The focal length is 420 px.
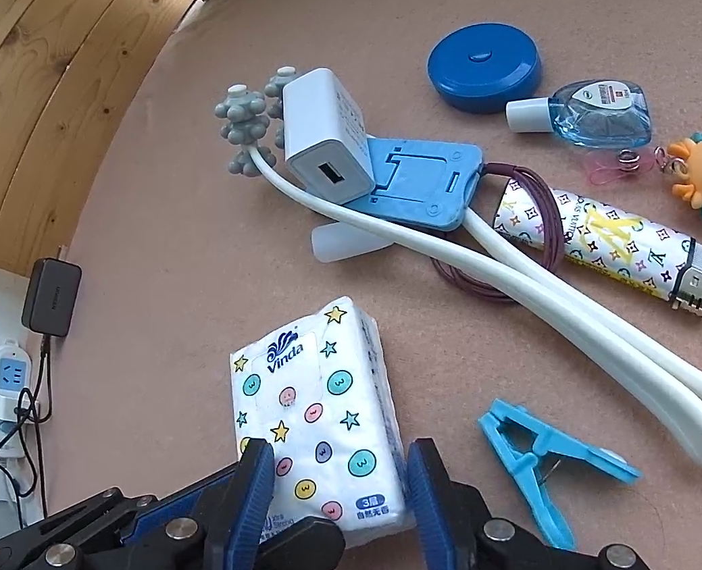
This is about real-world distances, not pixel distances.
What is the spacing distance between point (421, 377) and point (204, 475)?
0.393ft

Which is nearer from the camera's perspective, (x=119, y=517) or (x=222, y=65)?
(x=119, y=517)

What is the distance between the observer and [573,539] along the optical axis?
9.7 cm

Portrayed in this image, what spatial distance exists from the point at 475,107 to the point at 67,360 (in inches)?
13.89

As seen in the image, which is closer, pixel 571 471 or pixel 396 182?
pixel 571 471

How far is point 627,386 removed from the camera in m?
0.097

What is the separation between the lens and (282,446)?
0.113 meters

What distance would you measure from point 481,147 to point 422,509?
0.132 meters

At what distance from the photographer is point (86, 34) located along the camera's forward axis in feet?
1.085

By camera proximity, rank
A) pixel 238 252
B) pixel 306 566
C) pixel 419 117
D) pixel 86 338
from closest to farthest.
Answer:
pixel 306 566, pixel 419 117, pixel 238 252, pixel 86 338

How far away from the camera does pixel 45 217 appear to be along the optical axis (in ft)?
1.091

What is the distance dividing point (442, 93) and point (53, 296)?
33.6cm

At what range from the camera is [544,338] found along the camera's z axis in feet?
0.404

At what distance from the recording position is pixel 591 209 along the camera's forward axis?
11.7 cm

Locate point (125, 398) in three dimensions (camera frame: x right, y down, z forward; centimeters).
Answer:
(-14.5, 6.9, 23.2)

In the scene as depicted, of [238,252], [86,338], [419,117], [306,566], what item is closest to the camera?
[306,566]

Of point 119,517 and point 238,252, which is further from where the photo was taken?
point 238,252

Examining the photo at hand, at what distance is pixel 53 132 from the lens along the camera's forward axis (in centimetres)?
32.7

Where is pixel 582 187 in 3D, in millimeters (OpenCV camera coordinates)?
(82, -37, 130)

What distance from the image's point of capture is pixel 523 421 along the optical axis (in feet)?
0.355

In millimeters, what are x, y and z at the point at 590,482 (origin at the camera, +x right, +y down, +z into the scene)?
(74, 57, 101)

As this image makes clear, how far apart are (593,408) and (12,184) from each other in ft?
1.554

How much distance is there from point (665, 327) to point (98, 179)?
0.452m
